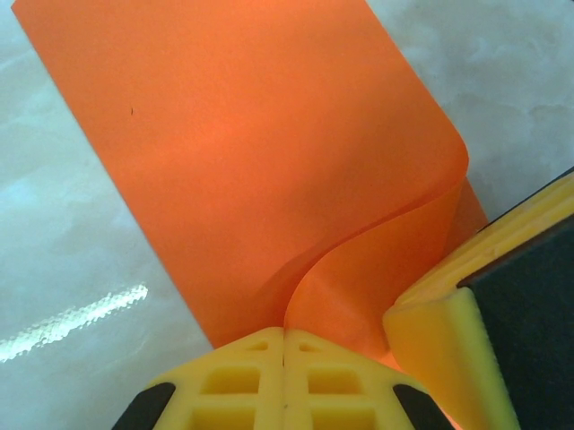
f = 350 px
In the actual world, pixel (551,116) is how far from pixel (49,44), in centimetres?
16.6 centimetres
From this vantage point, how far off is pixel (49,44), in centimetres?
9.2 centimetres
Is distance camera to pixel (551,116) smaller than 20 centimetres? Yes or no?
Yes
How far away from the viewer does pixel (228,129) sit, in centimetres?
9.9 centimetres
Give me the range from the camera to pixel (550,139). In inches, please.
5.0 inches
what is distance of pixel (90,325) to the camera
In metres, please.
0.087 metres
